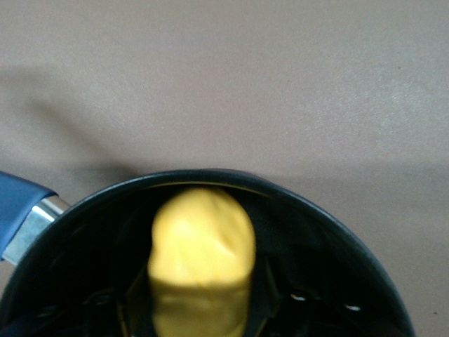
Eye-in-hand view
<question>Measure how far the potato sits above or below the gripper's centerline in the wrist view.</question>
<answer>up 1.9 centimetres</answer>
